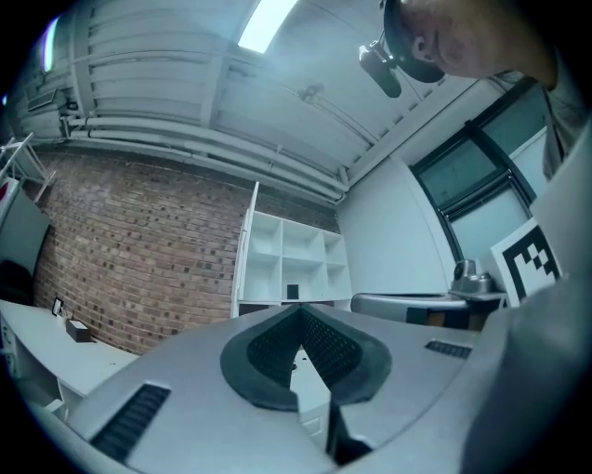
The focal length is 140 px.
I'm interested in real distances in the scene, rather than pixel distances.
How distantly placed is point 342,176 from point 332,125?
26.17 inches

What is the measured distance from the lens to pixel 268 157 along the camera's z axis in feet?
4.09

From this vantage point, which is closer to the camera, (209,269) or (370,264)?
(209,269)

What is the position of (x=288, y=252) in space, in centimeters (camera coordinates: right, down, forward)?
(-7.2, 14.8, 134.2)

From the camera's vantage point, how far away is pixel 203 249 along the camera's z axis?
1.03m

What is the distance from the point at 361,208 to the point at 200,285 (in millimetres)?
1878

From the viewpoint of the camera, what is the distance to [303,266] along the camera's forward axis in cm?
128.1

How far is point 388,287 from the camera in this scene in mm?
1175

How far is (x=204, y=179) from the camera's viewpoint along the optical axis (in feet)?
4.16

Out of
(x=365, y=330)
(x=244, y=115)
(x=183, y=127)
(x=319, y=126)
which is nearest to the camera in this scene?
(x=365, y=330)

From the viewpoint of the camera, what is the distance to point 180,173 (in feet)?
3.77

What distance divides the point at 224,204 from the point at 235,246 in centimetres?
44.8

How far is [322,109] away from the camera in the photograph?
113.4cm

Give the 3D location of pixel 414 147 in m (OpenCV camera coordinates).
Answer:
(1.301, -0.991, 1.108)

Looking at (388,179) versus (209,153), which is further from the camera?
(388,179)

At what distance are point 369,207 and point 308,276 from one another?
109.3cm

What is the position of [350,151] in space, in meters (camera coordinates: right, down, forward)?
(0.710, -1.106, 1.585)

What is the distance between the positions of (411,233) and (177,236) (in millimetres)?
2035

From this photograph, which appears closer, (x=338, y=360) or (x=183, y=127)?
(x=338, y=360)

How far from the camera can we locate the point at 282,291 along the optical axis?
1.16 metres

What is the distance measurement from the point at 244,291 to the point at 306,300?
473 mm

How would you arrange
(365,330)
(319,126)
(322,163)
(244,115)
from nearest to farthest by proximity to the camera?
(365,330) → (244,115) → (319,126) → (322,163)

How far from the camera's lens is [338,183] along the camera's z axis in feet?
5.15
